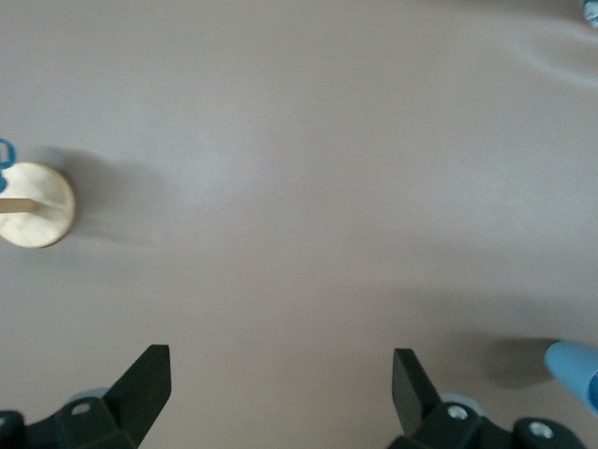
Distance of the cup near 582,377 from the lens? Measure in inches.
~18.7 inches.
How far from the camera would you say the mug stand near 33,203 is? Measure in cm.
~57.8 centimeters.
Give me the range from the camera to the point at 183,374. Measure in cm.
~59.9 centimeters.
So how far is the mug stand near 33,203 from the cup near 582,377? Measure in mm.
~808 millimeters.
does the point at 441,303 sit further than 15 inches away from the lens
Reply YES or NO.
YES.
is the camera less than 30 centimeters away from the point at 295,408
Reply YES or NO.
NO.
